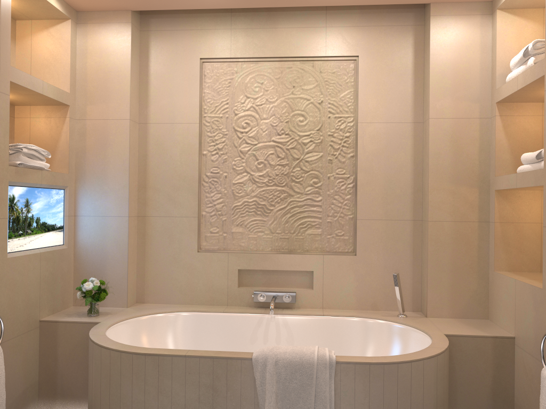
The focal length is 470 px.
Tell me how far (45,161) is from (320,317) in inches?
76.3

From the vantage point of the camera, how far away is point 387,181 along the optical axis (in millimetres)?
3108

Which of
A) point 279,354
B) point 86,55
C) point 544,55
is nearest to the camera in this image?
point 279,354

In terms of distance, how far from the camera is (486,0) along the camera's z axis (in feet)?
9.50

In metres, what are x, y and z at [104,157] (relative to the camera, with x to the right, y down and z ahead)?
(-1.11, -0.31, 3.12)

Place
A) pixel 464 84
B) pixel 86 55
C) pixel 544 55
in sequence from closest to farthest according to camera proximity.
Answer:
pixel 544 55 → pixel 464 84 → pixel 86 55

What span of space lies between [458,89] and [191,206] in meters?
1.88

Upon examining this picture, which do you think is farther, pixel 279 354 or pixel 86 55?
pixel 86 55

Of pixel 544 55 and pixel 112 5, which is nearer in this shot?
pixel 544 55

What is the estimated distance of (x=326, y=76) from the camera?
3174 millimetres

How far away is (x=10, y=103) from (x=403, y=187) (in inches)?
102

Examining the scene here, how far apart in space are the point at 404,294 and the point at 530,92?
4.63ft

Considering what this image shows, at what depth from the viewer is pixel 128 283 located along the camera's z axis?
312cm

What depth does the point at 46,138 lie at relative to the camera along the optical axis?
308 centimetres

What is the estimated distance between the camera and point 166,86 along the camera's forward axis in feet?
10.6

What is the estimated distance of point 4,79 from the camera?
7.94 ft

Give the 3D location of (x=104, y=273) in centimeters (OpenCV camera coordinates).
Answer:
(-111, 46, 312)

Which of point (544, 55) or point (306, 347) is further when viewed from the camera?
point (544, 55)

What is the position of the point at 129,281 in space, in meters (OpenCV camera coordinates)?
(-0.95, 0.51, 3.13)

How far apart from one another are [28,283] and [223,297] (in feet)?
3.90

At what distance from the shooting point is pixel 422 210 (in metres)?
3.09

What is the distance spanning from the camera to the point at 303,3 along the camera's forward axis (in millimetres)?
2976

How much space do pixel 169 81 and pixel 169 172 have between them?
2.06 feet
